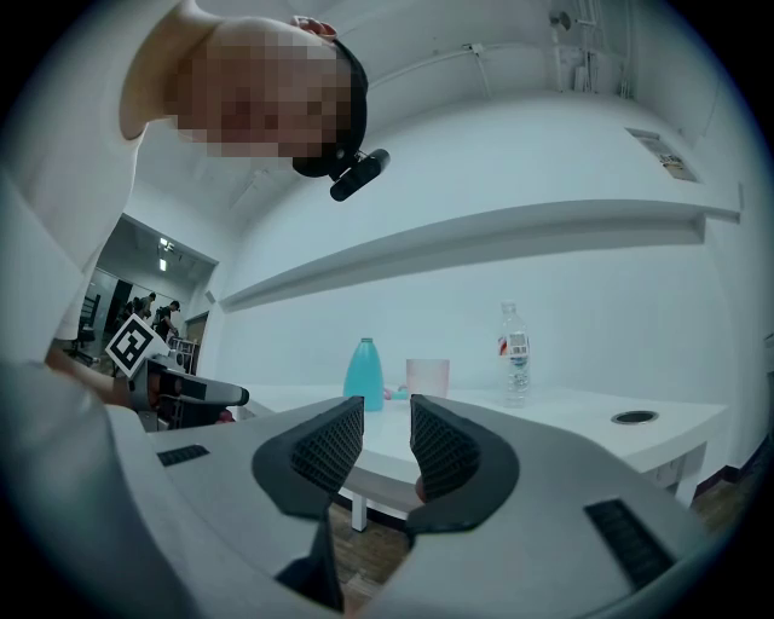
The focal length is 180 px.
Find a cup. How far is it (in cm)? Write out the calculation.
Location: (428, 375)
Edge pixels: (406, 378), (449, 378)
Apparent size = 449 - 406 = 43 px
Actual size ≈ 7.0 cm
Depth = focal length · actual size / apparent size = 180 · 7.0 / 43 = 29.3 cm
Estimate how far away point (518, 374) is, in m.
0.309
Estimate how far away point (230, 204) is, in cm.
256.3
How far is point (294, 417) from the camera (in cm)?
7.0
